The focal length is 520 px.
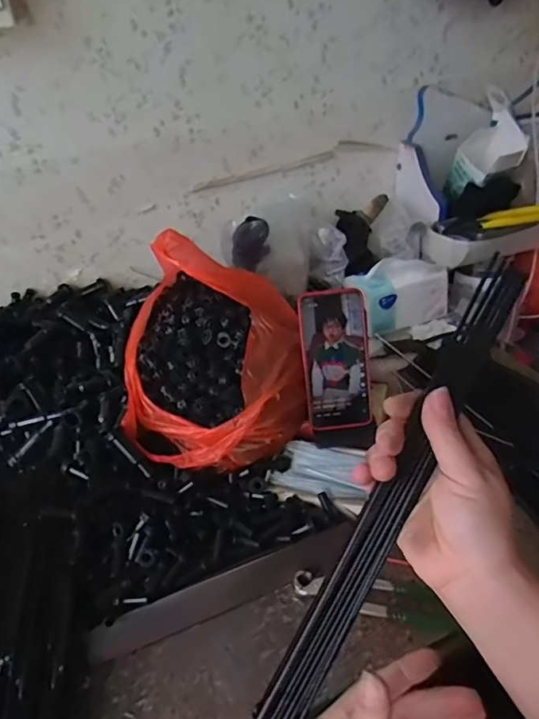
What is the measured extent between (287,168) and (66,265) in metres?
0.388

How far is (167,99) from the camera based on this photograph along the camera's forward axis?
767mm

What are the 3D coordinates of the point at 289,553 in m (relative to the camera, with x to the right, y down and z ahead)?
(0.021, 0.207, 0.529)

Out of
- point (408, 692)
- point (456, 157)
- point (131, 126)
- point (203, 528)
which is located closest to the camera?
point (408, 692)

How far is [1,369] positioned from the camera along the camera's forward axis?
0.710m

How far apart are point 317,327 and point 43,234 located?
0.449 m

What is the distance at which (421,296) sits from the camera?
2.732 feet

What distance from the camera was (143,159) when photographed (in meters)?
0.795

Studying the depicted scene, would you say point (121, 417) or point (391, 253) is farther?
point (391, 253)

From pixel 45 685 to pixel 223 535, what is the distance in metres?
0.209

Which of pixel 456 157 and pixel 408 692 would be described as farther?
pixel 456 157

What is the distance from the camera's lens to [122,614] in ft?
1.580

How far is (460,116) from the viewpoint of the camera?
951 mm

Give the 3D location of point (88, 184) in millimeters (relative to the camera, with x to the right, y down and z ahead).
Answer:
(-263, -251, 783)

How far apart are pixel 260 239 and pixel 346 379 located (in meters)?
0.281

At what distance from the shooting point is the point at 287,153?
872 millimetres

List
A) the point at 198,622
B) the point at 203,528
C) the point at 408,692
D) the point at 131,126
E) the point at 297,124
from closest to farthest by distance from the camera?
1. the point at 408,692
2. the point at 198,622
3. the point at 203,528
4. the point at 131,126
5. the point at 297,124

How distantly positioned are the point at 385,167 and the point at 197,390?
581mm

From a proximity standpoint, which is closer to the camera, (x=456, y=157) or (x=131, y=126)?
(x=131, y=126)

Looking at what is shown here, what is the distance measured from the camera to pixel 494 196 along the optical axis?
3.006 feet

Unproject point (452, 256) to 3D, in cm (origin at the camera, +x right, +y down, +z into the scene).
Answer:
(30.3, -16.6, 86.5)

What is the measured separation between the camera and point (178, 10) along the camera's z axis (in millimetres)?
720

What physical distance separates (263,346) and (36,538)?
0.321 m
